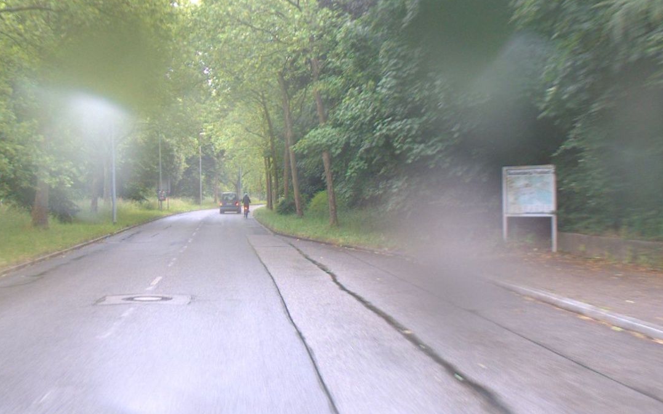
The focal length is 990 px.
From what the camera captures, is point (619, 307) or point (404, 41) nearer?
point (619, 307)

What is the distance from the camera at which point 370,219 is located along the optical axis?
1501 inches

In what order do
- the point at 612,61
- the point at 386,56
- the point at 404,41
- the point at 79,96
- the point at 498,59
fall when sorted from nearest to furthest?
the point at 612,61 → the point at 498,59 → the point at 386,56 → the point at 404,41 → the point at 79,96

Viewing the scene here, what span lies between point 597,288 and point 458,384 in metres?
7.36

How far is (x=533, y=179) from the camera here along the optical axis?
2363 centimetres

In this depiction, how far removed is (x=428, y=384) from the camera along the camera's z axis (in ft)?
28.1

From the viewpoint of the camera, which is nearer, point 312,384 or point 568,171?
point 312,384

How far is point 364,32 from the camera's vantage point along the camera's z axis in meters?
29.0

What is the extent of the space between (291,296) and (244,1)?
21.1 m

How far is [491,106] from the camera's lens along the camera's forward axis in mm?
23289

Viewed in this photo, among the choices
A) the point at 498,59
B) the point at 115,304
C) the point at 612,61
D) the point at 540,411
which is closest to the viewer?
the point at 540,411

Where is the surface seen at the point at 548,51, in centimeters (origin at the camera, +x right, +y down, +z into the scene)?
(470, -323, 2196)

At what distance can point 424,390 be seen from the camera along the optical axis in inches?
321

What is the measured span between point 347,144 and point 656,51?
60.5ft

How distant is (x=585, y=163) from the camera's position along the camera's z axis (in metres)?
20.9

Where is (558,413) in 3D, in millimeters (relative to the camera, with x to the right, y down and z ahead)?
(1663, 1441, 7451)

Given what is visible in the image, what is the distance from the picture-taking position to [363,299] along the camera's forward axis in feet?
51.0

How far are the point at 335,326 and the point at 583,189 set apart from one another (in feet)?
36.4

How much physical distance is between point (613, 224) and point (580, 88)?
180 inches

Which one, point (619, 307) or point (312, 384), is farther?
point (619, 307)

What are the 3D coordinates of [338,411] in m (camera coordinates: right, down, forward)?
(0.05, 1.42, 7.25)

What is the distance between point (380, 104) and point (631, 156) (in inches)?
354

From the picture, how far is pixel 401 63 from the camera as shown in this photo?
2567cm
